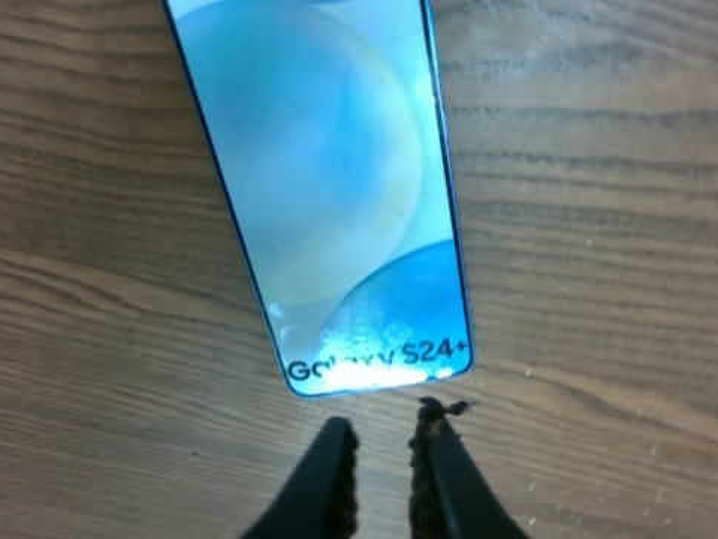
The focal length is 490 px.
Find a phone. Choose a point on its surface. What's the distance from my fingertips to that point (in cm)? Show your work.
Where the fingertips would meet: at (364, 442), depth ≈ 9.5 cm
Phone: at (313, 69), depth ≈ 14.5 cm
Ahead = object depth − fingertip depth = 14.5 − 9.5 = 5.0 cm
Right of the fingertips ≈ -1.6 cm
Down from the fingertips ≈ -9.4 cm
Distance = √(ahead² + right² + down²) = √(5.0² + (-1.6)² + (-9.4)²) = 10.8 cm
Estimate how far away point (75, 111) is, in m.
0.160
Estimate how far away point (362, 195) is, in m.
0.162
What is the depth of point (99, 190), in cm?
17.0
